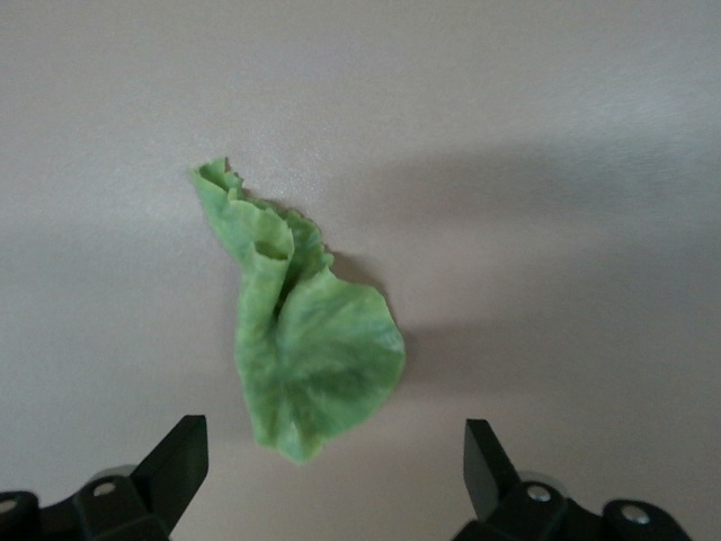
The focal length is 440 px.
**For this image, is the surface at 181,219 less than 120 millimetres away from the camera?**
no

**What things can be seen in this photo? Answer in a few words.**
A green lettuce leaf and two black gripper fingers

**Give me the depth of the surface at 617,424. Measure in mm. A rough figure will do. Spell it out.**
two hundred seventeen millimetres

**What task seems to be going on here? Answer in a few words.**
Probably picking up a leaf

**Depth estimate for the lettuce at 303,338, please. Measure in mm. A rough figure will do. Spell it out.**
two hundred two millimetres

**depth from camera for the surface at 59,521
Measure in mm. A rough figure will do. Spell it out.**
one hundred millimetres

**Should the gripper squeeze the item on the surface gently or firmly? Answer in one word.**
Gently

